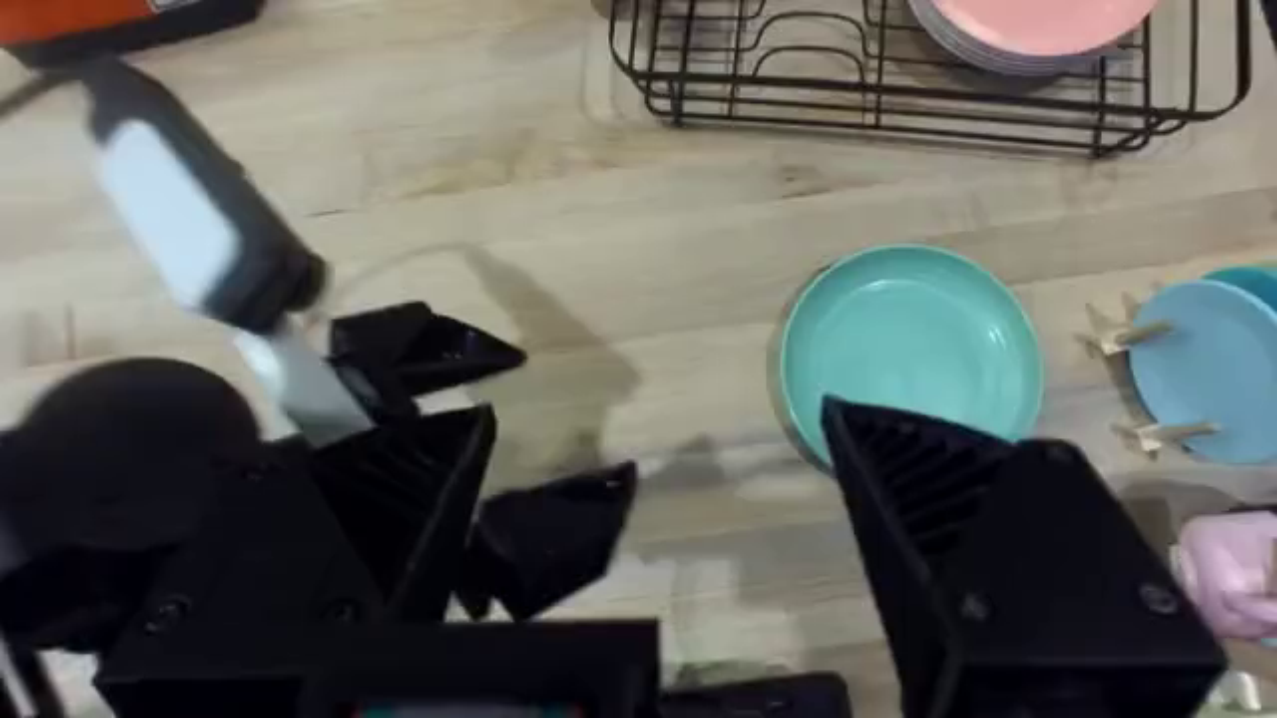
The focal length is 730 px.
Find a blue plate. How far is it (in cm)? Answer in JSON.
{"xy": [1204, 367], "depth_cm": 45.0}
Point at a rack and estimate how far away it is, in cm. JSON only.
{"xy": [733, 80], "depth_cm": 47.9}
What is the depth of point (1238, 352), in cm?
42.7
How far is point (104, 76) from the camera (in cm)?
24.6
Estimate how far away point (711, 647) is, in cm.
49.9
